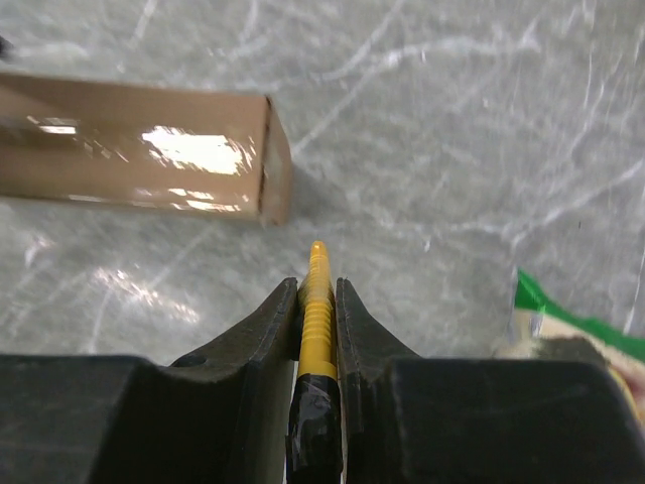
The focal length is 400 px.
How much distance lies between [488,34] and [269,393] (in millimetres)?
428

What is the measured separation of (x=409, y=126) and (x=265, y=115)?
0.222m

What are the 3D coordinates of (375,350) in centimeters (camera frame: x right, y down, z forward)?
(0.9, 2.3, 8.3)

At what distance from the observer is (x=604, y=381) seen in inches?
1.32

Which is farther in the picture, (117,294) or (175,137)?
(117,294)

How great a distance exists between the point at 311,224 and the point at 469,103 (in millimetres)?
196

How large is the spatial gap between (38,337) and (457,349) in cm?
39.9

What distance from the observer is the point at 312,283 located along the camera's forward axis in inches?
5.75

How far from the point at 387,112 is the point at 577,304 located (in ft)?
0.884

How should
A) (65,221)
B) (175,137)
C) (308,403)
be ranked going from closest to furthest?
1. (308,403)
2. (175,137)
3. (65,221)

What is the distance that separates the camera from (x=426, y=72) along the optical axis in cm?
38.8

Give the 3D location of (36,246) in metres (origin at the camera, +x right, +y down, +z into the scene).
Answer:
(-0.276, 0.006, 0.369)

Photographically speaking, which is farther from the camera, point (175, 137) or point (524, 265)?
point (524, 265)

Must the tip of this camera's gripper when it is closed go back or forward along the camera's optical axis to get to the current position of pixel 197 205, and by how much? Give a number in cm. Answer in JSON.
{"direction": "forward", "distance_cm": 4.7}

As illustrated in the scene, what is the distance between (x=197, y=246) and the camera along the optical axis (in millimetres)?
376

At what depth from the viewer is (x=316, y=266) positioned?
16.5cm

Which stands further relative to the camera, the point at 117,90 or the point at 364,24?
the point at 364,24

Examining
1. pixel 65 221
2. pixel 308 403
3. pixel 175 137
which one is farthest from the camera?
pixel 65 221

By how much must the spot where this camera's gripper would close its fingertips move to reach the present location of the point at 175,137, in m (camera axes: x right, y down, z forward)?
(-0.071, -0.069, 0.048)

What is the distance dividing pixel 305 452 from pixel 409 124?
355 millimetres

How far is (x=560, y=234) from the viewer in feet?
1.291

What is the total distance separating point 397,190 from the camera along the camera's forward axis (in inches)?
15.18

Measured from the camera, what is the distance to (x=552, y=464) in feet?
0.094

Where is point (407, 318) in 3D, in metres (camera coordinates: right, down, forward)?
(0.075, 0.076, 0.385)

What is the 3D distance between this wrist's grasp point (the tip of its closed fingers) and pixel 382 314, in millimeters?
247

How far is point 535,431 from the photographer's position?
1.18 inches

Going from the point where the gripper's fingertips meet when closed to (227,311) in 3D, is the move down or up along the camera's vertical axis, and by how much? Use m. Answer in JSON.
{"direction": "down", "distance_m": 0.049}
